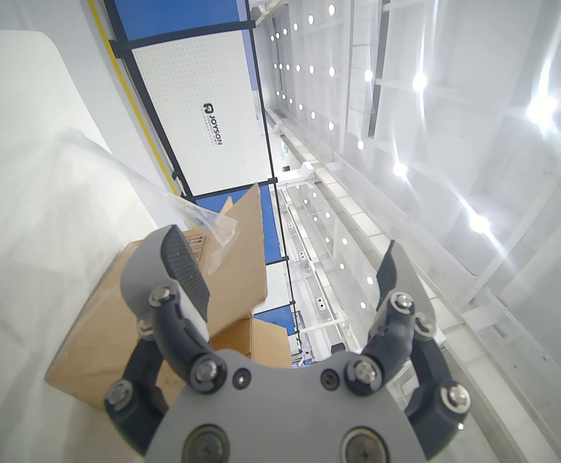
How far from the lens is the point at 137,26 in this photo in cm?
149.4

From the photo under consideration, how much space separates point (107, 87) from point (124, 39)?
511 millimetres

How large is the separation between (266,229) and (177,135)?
154.8 cm

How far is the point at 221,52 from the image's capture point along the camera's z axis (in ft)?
5.637

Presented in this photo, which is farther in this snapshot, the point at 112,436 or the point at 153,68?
the point at 153,68

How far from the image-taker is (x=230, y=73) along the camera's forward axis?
5.999ft

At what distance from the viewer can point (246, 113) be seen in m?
2.064

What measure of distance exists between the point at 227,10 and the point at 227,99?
65.0 centimetres

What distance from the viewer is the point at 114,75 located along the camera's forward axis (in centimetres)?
150.8

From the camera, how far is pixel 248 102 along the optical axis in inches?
79.00

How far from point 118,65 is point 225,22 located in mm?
942

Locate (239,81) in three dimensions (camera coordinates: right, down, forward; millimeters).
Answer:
(-424, -1385, 1884)

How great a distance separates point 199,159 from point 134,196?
6.614ft

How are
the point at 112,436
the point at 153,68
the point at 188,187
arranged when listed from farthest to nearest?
the point at 188,187, the point at 153,68, the point at 112,436

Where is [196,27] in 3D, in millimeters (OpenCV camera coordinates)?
(-727, -1646, 1579)

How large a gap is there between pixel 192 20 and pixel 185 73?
1.279ft

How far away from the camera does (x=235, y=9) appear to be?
1560 millimetres

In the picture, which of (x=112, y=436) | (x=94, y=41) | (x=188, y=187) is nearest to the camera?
(x=112, y=436)

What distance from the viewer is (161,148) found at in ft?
6.883

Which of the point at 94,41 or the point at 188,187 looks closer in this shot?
the point at 94,41

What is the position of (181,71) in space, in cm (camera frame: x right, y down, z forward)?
(-90.9, -138.6, 174.0)

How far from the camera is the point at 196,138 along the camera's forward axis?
82.79 inches
